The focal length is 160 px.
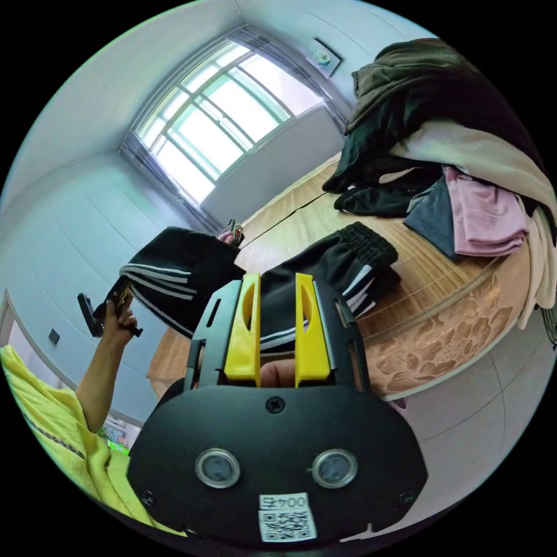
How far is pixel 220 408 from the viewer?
0.143 ft

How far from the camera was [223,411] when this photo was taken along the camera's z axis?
43mm

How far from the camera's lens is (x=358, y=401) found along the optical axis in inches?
1.74

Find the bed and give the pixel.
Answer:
(441, 325)

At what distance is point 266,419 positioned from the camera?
0.136 feet

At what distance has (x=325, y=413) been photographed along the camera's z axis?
4.2 cm

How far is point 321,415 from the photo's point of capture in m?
0.04

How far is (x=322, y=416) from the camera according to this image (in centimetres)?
4.1
